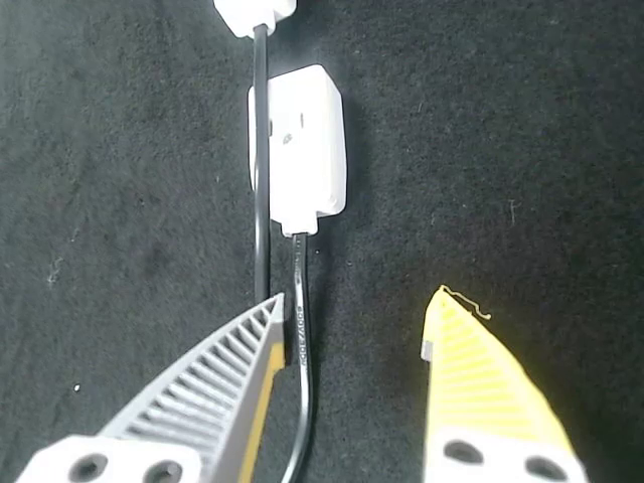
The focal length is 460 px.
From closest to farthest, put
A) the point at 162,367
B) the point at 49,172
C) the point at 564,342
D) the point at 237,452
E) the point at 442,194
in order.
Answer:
the point at 237,452 < the point at 564,342 < the point at 442,194 < the point at 162,367 < the point at 49,172

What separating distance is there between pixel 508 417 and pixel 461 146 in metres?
0.09

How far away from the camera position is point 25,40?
25.5cm

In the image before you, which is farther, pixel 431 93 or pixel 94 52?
pixel 94 52

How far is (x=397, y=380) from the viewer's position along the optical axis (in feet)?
0.47

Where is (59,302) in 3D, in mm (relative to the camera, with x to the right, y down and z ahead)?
(-111, 30, 203)

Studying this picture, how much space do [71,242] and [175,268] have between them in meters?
0.06

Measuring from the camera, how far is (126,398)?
18.0 centimetres

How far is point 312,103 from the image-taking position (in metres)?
0.15

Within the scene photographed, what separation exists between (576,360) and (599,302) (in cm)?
1.7

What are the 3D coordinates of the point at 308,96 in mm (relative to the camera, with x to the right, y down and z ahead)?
(-1, -46, 152)

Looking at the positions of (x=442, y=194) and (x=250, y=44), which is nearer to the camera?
(x=442, y=194)

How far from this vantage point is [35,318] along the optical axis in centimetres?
20.6

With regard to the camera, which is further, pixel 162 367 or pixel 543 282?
pixel 162 367

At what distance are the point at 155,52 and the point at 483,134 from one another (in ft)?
0.50

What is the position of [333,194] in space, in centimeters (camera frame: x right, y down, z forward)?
(0.8, -1.3, 15.1)

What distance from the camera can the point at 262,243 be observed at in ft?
0.50

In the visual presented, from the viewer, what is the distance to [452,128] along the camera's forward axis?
153 mm

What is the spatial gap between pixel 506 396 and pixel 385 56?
0.403 ft

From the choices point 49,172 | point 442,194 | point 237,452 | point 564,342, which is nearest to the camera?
point 237,452

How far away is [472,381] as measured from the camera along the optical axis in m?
0.10

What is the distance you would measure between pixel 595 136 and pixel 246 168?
0.12 metres

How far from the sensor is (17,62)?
9.93 inches
